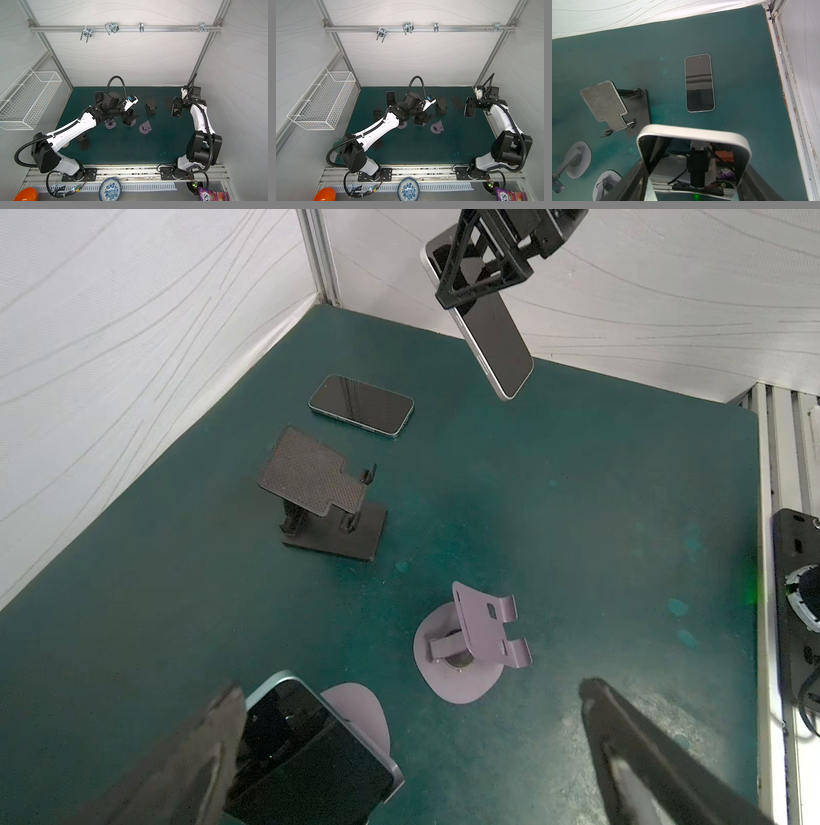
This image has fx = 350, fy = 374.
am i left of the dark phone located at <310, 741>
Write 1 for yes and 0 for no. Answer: 0
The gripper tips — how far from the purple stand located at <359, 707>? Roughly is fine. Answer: 256 millimetres
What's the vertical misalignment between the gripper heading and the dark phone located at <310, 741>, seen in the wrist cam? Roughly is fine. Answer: down 126 millimetres
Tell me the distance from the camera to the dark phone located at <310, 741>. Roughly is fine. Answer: 209 millimetres
